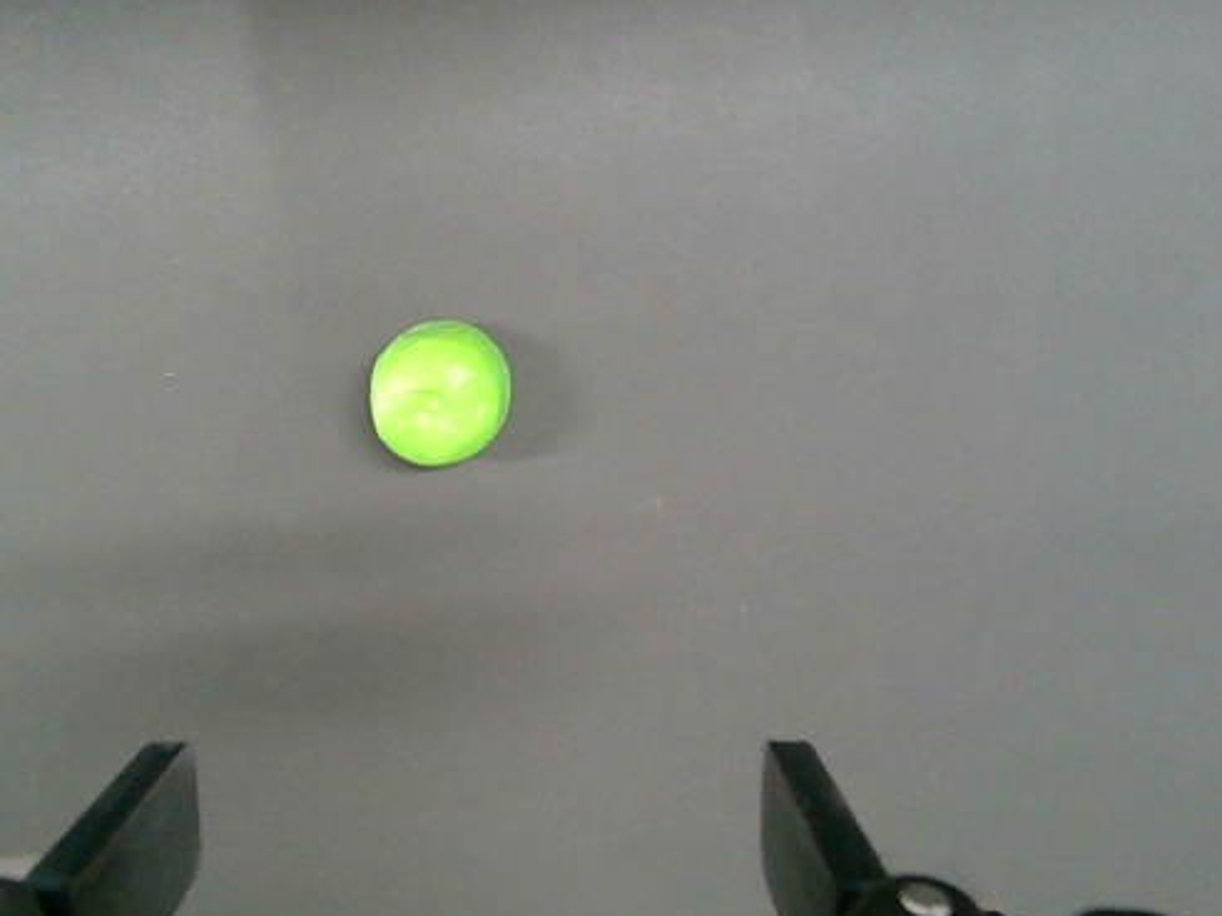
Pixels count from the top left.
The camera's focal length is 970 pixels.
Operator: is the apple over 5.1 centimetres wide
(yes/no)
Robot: Yes
